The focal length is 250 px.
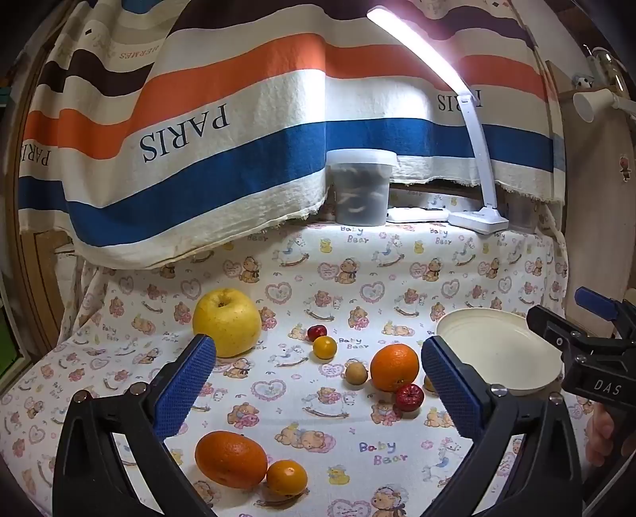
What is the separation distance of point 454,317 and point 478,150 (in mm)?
279

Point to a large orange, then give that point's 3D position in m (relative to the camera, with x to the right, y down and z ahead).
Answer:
(230, 458), at (-0.053, 0.118, 0.109)

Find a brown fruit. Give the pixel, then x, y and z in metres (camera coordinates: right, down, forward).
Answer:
(355, 372), at (0.039, 0.108, 0.230)

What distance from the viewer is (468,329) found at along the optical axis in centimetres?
30.5

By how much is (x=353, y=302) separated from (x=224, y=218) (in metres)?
0.208

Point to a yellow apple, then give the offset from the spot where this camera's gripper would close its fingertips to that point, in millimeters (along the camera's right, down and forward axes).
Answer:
(226, 326), offset (-98, 32, 117)

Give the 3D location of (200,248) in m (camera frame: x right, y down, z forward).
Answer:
(-0.137, -0.020, 0.266)

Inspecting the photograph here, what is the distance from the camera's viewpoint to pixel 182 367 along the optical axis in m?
0.078

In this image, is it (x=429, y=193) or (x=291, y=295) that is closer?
(x=291, y=295)

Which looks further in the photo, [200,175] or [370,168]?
[370,168]

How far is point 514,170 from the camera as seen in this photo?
0.292 m

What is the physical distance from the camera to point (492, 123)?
280 millimetres

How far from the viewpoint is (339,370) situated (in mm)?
259

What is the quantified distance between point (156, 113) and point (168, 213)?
0.134 m

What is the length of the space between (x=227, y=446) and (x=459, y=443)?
18.4 centimetres

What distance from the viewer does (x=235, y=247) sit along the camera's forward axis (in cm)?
31.8

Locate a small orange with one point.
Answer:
(286, 477)

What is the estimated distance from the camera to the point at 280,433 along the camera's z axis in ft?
0.565

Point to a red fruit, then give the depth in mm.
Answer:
(409, 395), 190 mm

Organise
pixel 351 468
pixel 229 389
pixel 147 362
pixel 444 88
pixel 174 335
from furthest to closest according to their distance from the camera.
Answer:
pixel 444 88 > pixel 174 335 > pixel 147 362 > pixel 229 389 > pixel 351 468

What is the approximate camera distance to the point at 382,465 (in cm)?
13.7

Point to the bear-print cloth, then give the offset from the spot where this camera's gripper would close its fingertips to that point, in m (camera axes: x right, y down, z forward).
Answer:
(318,417), offset (0.002, 0.104, 0.062)

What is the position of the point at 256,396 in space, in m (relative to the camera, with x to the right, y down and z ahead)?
(-0.060, 0.132, 0.215)
